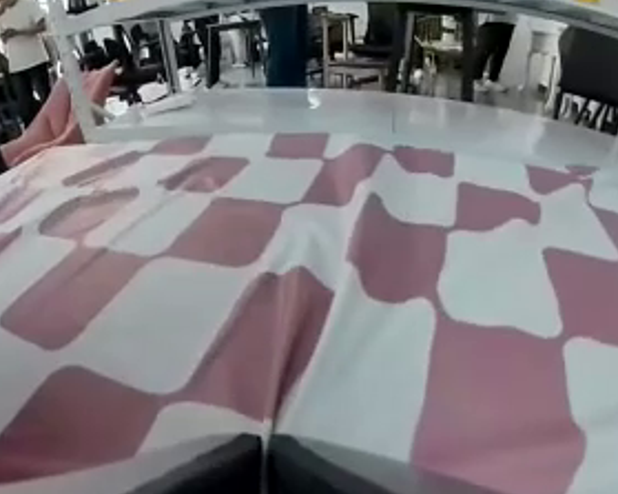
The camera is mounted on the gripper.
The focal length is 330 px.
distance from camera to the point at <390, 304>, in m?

0.19 meters

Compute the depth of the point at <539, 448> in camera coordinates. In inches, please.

5 inches

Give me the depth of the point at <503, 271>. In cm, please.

22 centimeters

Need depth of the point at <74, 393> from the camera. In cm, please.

14 centimeters

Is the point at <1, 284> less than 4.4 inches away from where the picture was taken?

No

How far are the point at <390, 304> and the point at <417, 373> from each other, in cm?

5 centimeters

